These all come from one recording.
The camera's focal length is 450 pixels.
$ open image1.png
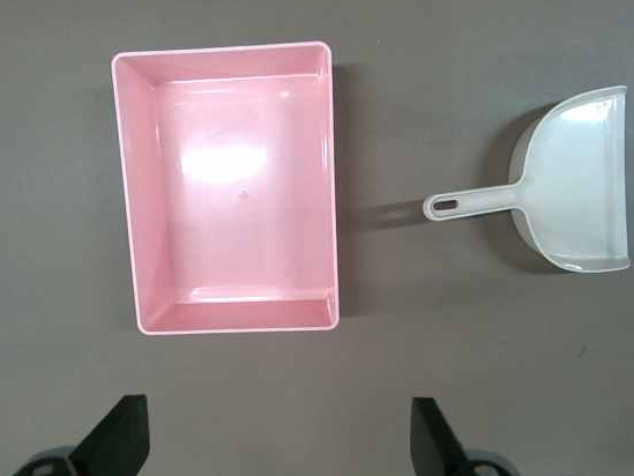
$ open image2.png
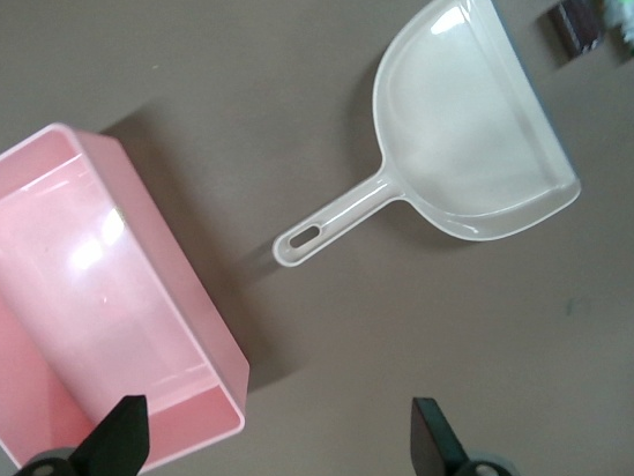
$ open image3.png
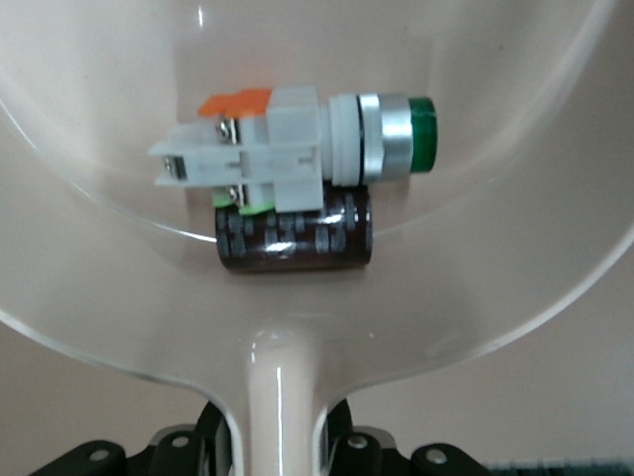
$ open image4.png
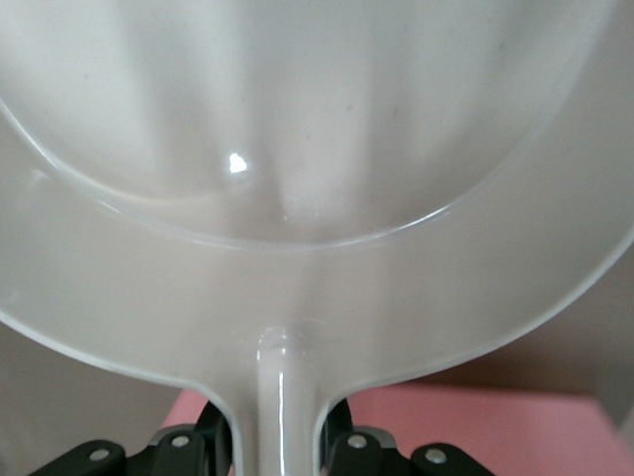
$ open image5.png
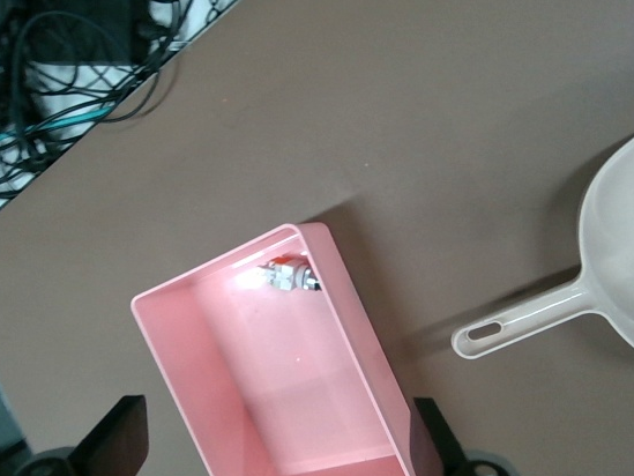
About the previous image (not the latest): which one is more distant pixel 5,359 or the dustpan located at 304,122 pixel 5,359
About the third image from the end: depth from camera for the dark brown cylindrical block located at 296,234 about 15.6 cm
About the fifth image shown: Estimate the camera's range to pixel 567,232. about 44.3 cm
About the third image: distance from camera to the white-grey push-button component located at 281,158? about 15.4 cm
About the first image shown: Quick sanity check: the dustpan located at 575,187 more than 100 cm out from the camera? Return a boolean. false
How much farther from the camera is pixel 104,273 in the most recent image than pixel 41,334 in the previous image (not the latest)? 53.9 cm
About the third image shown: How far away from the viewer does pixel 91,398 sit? about 42.3 cm
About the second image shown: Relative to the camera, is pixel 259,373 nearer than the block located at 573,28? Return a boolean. false
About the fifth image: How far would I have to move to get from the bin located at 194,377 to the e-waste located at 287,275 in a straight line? about 18.2 cm
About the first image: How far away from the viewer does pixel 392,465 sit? about 64.8 cm
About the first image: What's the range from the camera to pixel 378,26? about 57.4 cm
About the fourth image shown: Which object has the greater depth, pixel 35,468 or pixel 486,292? pixel 35,468
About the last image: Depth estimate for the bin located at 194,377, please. about 55.2 cm
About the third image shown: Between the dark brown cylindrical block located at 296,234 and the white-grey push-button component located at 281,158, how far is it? about 2.7 cm
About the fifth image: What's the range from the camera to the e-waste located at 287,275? about 51.3 cm
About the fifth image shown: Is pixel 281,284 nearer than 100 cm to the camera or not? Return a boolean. true
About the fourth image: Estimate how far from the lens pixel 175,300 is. about 14.6 cm
